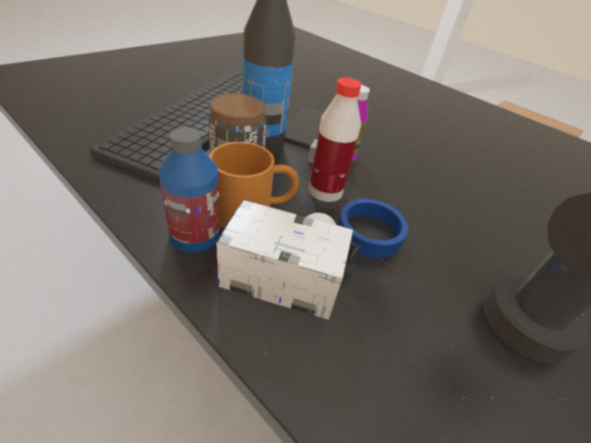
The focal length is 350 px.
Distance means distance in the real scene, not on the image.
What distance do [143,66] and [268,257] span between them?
0.710m

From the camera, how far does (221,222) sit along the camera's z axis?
0.460 meters

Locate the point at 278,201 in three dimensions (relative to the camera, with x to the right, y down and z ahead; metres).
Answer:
(-0.023, -0.027, 0.484)

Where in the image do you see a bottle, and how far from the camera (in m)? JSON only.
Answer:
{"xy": [190, 193], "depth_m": 0.369}

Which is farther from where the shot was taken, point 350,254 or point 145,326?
point 145,326

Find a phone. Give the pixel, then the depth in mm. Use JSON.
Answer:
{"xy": [304, 127], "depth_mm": 684}

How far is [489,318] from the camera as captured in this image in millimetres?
398

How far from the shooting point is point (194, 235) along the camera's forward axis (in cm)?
41.1

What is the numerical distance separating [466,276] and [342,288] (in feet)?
0.561

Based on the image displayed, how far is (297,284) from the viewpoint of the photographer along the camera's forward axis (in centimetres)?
35.7

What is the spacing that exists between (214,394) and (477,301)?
75.9cm

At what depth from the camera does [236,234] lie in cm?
35.7

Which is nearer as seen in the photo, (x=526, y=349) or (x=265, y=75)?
(x=526, y=349)

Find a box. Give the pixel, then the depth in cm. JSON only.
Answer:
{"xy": [283, 258], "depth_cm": 34.1}

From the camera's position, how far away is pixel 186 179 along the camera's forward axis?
362 millimetres

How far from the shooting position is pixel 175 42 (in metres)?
0.979

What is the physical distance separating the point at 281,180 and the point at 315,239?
216mm

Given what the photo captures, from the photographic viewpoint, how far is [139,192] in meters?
0.497

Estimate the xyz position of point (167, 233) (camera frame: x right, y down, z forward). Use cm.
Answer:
(-16.2, 1.6, 44.5)

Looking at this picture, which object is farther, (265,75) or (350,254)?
(265,75)
